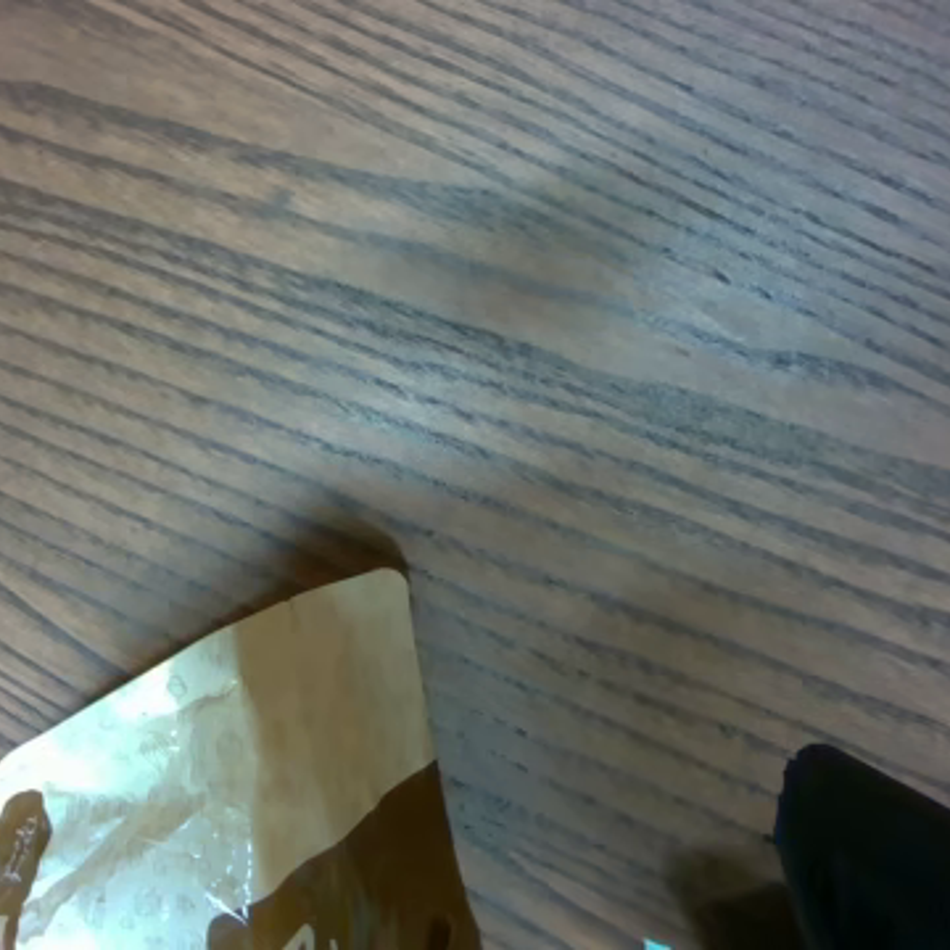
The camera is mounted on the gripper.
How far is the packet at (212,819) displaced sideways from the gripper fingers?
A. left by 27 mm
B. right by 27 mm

A. left by 27 mm

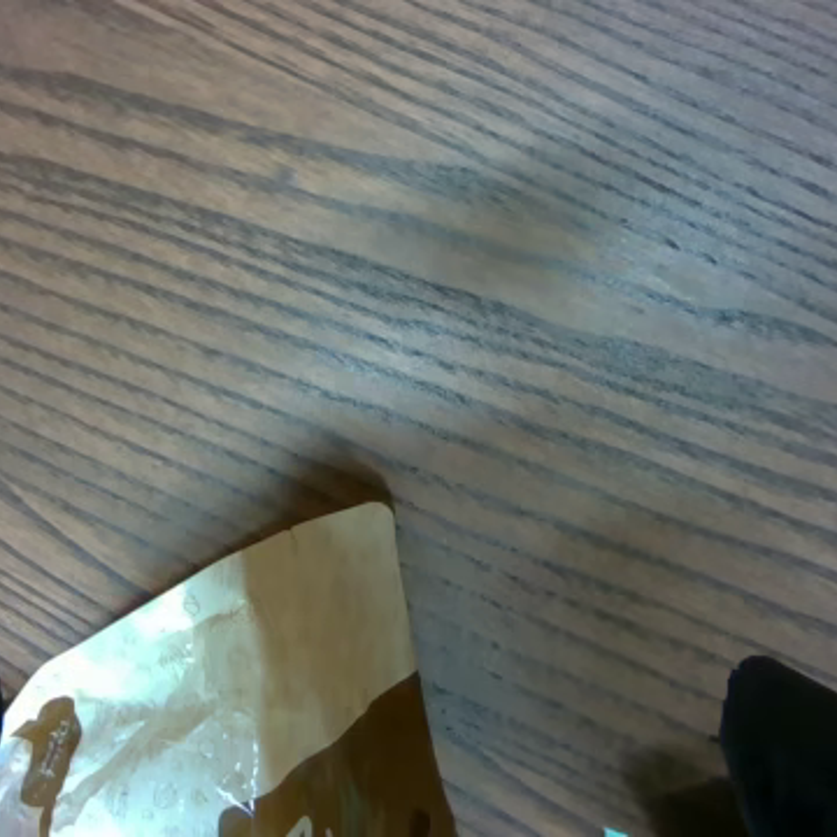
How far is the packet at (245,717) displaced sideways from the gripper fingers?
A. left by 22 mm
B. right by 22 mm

A. left by 22 mm

